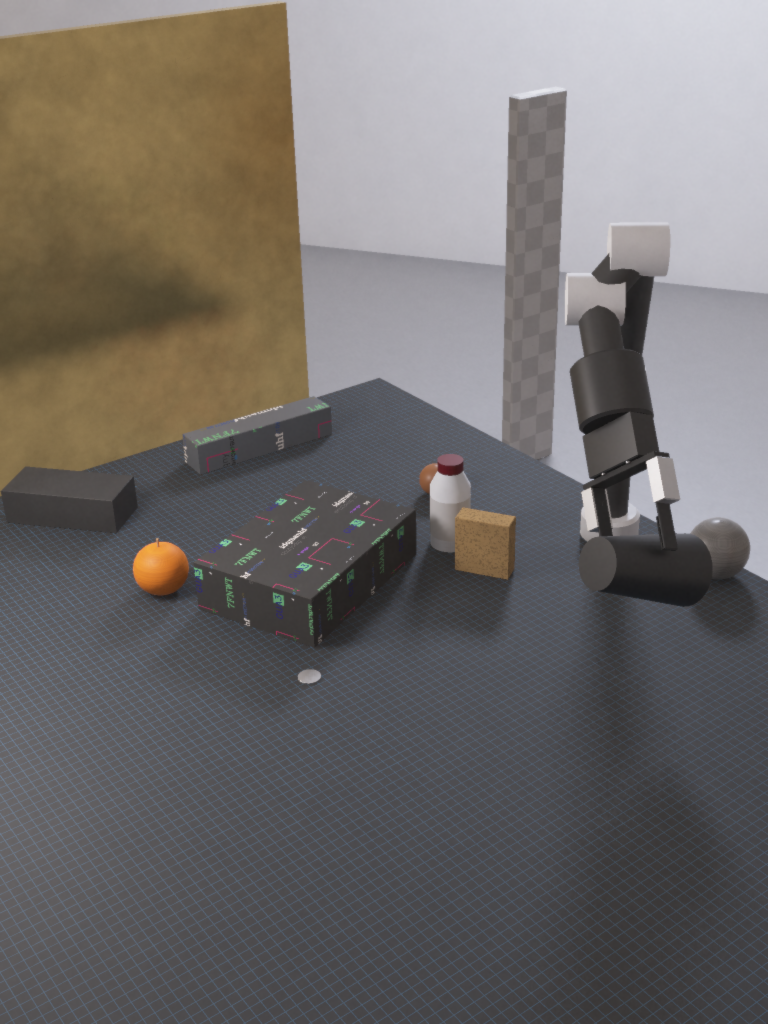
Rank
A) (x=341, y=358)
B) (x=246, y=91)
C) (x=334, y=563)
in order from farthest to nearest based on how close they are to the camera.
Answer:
(x=341, y=358)
(x=246, y=91)
(x=334, y=563)

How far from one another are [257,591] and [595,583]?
1.223 ft

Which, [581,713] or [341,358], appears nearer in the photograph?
[581,713]

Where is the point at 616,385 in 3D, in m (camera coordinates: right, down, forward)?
(0.222, -0.121, 1.240)

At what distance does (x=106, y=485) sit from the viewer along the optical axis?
1.597 meters

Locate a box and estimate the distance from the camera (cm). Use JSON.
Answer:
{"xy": [256, 434], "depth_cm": 174.0}

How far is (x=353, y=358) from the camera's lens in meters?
4.100

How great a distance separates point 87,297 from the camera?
189.0 cm

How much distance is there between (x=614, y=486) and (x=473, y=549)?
18.1 cm

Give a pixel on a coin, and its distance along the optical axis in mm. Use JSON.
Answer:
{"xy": [309, 676], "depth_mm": 1317}

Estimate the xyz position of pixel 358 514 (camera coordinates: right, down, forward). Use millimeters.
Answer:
(-29, 3, 1485)

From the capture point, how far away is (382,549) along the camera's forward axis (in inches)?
56.86

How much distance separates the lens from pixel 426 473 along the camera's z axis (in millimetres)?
1630

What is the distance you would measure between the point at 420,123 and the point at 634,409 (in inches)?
146.66

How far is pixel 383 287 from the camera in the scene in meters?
4.674

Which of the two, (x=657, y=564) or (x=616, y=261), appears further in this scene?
(x=616, y=261)

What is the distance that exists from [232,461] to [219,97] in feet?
1.837

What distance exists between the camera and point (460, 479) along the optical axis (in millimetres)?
1492

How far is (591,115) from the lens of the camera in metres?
4.470
